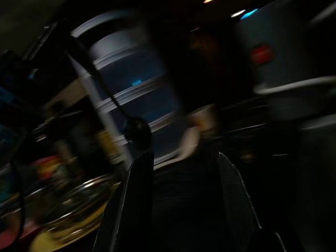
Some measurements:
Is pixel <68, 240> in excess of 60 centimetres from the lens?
No

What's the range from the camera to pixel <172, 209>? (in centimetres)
31 centimetres

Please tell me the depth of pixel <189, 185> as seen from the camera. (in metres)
0.36 metres

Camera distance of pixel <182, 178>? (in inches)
16 inches

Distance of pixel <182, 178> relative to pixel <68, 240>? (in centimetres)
21 centimetres

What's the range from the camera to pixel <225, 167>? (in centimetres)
10 centimetres

